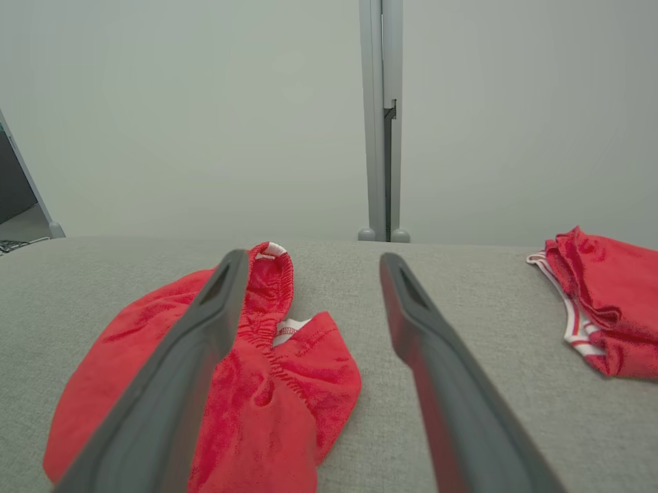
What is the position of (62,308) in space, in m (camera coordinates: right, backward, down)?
(-0.288, -0.346, 0.067)

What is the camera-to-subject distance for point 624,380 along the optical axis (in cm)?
22.1

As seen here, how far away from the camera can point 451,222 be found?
2.273 ft

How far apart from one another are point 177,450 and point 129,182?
0.96 m

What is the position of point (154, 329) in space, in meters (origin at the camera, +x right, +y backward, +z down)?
(-0.113, -0.211, 0.053)

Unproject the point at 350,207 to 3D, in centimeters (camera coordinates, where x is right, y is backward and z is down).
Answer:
(4.5, -72.8, -8.6)

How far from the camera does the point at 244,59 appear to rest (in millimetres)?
631

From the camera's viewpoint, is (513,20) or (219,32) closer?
(513,20)

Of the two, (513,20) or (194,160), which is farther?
(194,160)

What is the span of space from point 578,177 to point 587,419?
53.6 cm

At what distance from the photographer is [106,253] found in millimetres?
474

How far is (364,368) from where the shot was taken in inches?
9.55

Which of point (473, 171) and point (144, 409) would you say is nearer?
point (144, 409)

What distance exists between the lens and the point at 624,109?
1.738ft

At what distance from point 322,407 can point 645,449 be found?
0.593ft

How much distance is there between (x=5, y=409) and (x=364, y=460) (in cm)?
26.9

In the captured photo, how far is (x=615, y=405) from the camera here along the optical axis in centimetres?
20.6

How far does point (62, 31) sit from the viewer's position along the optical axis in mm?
689

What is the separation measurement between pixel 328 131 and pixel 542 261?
449 millimetres

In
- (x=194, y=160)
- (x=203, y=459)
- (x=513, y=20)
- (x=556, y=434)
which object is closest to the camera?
(x=203, y=459)

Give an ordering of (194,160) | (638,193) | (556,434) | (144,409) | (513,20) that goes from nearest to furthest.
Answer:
(144,409) < (556,434) < (513,20) < (638,193) < (194,160)

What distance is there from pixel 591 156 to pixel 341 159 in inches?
17.24

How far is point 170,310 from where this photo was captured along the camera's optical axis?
225 millimetres
